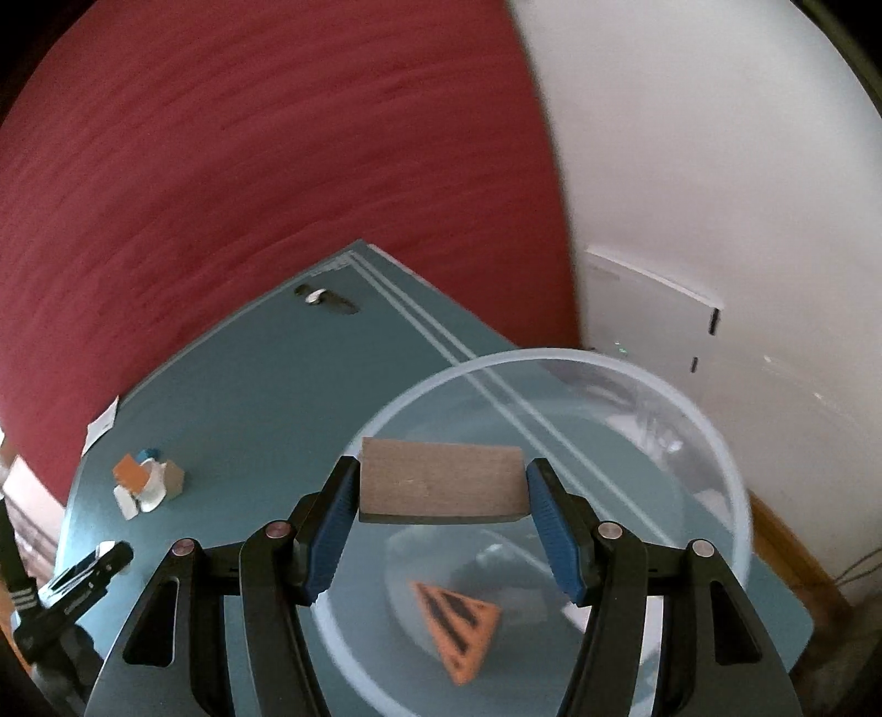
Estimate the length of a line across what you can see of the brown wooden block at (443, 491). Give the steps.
Real span ≈ 2.8 cm
Endpoints: (442, 524), (445, 443)
Span in the image = √((445 − 442)² + (524 − 443)²) = 81 px
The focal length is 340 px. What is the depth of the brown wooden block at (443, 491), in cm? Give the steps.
Depth = focal length × real span / span in the image = 340 × 2.8 / 81 = 11.8 cm
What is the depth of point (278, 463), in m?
0.25
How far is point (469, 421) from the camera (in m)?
0.23
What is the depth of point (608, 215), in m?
0.68
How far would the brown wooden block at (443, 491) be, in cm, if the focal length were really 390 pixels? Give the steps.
Depth = focal length × real span / span in the image = 390 × 2.8 / 81 = 13.5 cm
